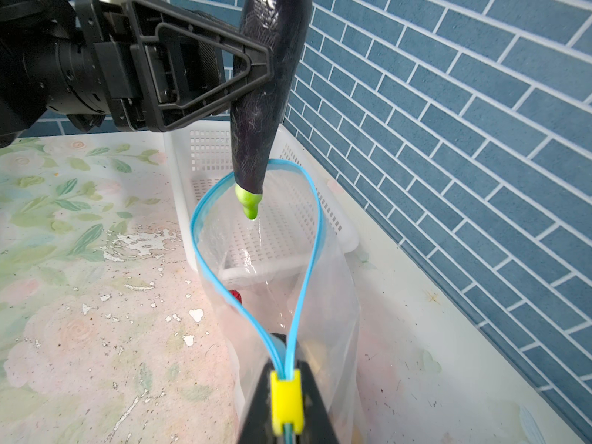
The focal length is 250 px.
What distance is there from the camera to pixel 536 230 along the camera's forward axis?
0.426 meters

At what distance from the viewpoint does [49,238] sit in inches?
14.17

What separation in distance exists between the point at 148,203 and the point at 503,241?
25.43 inches

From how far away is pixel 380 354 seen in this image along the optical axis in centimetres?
39.9

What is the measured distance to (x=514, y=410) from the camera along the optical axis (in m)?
0.406

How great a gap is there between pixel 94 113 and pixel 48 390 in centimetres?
28.0

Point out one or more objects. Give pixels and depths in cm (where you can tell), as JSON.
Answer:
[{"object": "light blue zipper", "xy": [318, 215]}, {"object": "zip-top bag", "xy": [329, 307]}, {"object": "dark purple toy eggplant", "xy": [259, 100], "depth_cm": 15.8}]

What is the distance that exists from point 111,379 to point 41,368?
0.246ft

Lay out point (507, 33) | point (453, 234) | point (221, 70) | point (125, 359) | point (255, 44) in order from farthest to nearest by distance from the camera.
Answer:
point (453, 234)
point (507, 33)
point (125, 359)
point (221, 70)
point (255, 44)

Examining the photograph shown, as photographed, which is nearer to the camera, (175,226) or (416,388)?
(416,388)

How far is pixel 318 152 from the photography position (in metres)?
0.768

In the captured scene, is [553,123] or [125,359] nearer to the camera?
[125,359]

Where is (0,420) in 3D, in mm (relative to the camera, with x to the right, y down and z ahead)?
(-296, 185, 226)

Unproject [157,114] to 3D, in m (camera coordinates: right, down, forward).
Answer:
(-0.086, -0.062, 0.153)

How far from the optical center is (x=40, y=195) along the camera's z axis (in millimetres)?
403

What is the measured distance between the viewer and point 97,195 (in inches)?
17.18

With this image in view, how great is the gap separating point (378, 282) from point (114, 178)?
55.3cm

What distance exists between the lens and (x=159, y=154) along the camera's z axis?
0.561 meters
